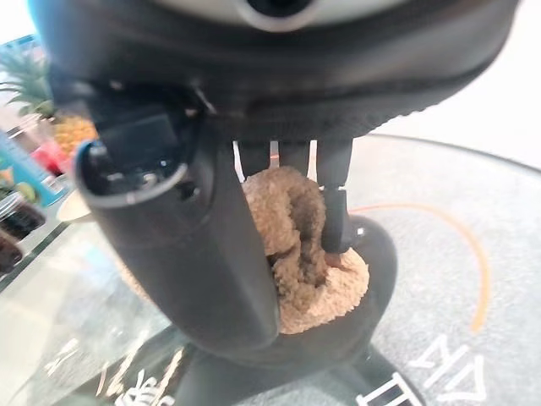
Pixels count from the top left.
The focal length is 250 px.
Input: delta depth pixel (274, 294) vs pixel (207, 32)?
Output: Looks like 4.4 centimeters.
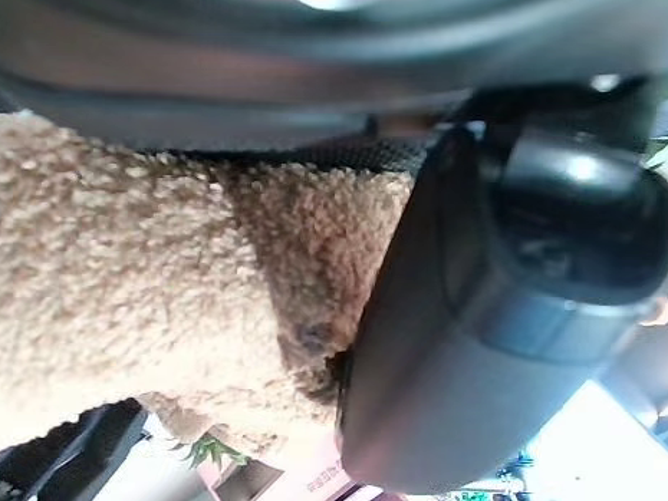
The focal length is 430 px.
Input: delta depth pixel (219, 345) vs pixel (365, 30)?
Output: Looks like 2.1 centimeters.
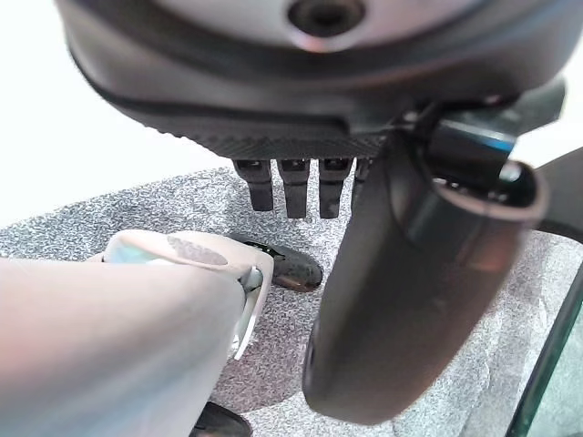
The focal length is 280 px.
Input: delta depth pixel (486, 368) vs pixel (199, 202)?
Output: Looks like 7.9 centimeters.
